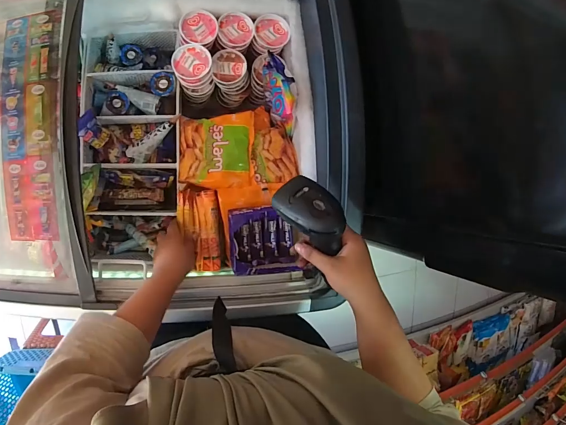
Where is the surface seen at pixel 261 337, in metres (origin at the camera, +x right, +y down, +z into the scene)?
(-0.022, 0.159, 0.417)

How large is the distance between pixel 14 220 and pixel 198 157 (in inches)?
14.23

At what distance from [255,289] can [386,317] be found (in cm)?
27.2

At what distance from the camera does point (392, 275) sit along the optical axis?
5.207 ft

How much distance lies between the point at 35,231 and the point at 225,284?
1.132 ft

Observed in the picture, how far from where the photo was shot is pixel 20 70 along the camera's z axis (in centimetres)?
39.2

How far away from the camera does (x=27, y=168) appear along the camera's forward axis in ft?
1.406

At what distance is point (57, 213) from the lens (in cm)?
45.7

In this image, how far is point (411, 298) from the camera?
5.238 feet

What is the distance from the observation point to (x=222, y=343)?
15.58 inches

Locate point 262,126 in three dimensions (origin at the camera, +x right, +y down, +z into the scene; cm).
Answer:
(-4.0, -18.0, 70.1)

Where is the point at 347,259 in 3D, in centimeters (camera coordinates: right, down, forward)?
(8.2, 5.8, 42.0)

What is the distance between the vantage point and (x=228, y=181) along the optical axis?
0.620 meters

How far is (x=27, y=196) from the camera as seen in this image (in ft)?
1.441

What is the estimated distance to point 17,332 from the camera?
110.0 cm

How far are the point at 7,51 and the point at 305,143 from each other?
56.0 centimetres
